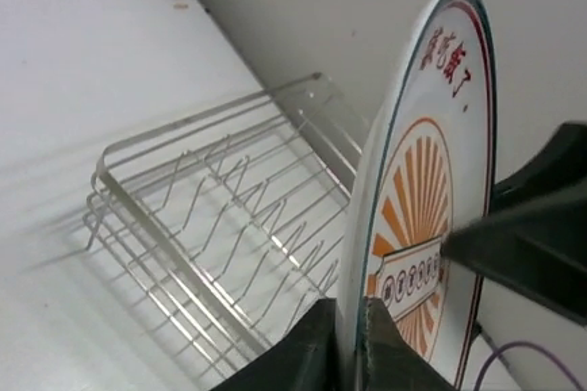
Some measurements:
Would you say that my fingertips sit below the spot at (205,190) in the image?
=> yes
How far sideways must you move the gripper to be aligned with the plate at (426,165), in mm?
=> 28 millimetres to the right
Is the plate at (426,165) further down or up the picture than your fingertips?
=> up
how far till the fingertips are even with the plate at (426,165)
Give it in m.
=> 0.065 metres
